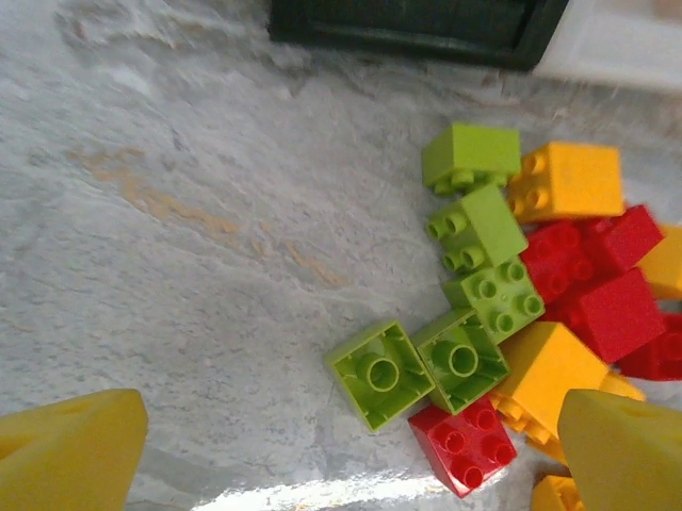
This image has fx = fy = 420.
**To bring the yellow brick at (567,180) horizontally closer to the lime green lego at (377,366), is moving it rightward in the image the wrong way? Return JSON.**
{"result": "yes"}

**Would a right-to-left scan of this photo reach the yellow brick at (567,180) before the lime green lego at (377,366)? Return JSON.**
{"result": "yes"}

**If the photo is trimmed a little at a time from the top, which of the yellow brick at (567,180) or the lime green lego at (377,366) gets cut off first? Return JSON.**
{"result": "the yellow brick"}

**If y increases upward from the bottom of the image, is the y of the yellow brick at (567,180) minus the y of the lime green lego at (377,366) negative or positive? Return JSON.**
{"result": "positive"}

